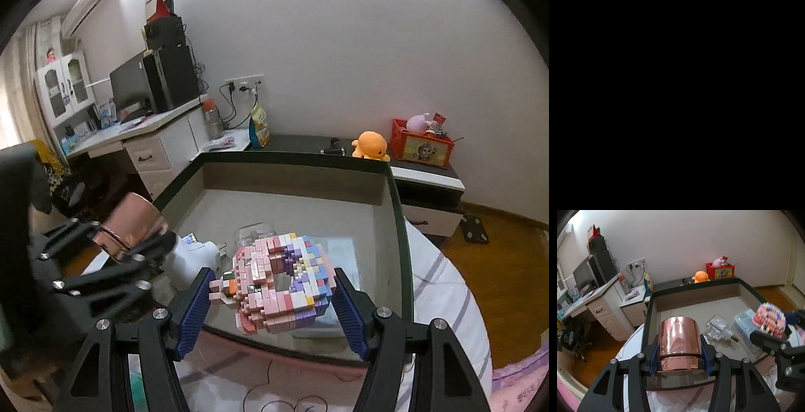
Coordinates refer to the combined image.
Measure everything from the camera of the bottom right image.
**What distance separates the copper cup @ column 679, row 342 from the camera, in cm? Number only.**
7.3

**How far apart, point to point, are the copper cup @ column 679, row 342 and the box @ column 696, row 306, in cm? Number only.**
19.6

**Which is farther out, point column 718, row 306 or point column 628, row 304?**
point column 628, row 304

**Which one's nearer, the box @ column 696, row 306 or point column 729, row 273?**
box @ column 696, row 306

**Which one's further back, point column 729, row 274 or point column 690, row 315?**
point column 729, row 274

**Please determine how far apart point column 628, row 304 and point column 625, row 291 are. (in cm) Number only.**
27.3

